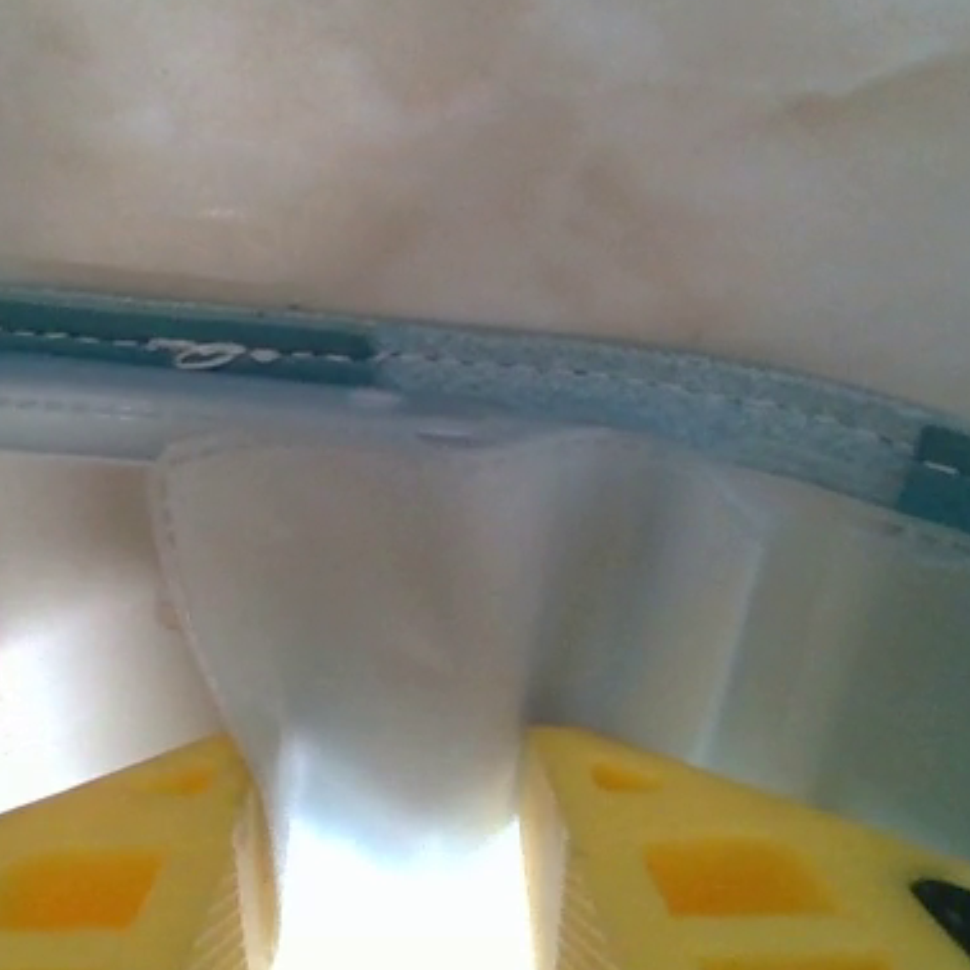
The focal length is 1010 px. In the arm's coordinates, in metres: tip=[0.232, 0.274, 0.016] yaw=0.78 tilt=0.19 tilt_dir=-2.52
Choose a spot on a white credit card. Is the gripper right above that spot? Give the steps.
White credit card: at (52, 671)
Going straight down, the gripper lands at: (405, 770)
Offset right in the image ≈ -0.036 m
Offset up in the image ≈ 0.005 m
Image right, in the arm's axes = (cos(yaw), sin(yaw)) = (cos(0.78), sin(0.78)) = (0.711, 0.703)
Image up, in the arm's axes = (-sin(yaw), cos(yaw)) = (-0.703, 0.711)
Move = offset right · image right + offset up · image up = -0.036 · (0.711, 0.703) + 0.005 · (-0.703, 0.711) = (-0.029, -0.022) m
Target = tip + move = (0.232, 0.274) + (-0.029, -0.022) = (0.203, 0.252) m
Length of the move = √((-0.029)² + (-0.022)²) = 0.036 m
Lined up (within 0.02 m)? 0.036 ≥ 0.02, so no
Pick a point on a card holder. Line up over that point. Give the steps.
Card holder: at (912, 620)
Going straight down, the gripper lands at: (405, 770)
Offset right in the image ≈ 0.042 m
Offset up in the image ≈ 0.017 m
Image right, in the arm's axes = (cos(yaw), sin(yaw)) = (cos(0.78), sin(0.78)) = (0.711, 0.703)
Image up, in the arm's axes = (-sin(yaw), cos(yaw)) = (-0.703, 0.711)
Move = offset right · image right + offset up · image up = 0.042 · (0.711, 0.703) + 0.017 · (-0.703, 0.711) = (0.018, 0.042) m
Target = tip + move = (0.232, 0.274) + (0.018, 0.042) = (0.250, 0.316) m
Length of the move = √(0.018² + 0.042²) = 0.046 m
Lined up before the move (within 0.02 m)? 0.046 ≥ 0.02, so no
